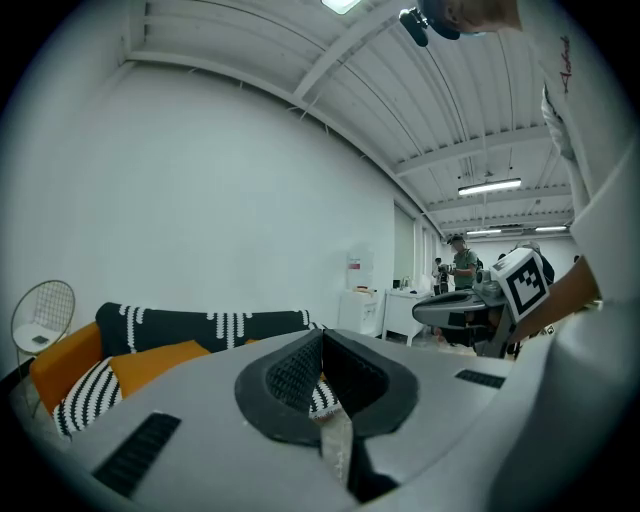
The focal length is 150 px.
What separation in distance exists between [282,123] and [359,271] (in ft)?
5.657

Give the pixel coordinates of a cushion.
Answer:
[155, 365]

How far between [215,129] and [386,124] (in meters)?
1.969

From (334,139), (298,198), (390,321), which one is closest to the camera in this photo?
(298,198)

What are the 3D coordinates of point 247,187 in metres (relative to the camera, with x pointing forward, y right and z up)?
(1.053, -0.584, 0.508)

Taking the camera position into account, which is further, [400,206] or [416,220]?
[416,220]

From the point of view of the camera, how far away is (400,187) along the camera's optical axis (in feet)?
9.456

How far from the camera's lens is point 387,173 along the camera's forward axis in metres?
2.303

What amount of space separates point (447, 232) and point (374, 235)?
15.386ft

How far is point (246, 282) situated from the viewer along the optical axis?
1.019 metres

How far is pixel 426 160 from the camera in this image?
73.76 inches

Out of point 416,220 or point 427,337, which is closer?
point 427,337

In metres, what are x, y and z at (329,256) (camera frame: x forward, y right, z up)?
(1.527, 0.069, -0.038)

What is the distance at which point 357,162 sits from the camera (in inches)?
77.62

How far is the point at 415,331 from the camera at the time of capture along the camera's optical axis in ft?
5.999

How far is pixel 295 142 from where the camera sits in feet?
4.422

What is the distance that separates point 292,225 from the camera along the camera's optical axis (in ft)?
4.225

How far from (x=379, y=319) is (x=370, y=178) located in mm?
2146
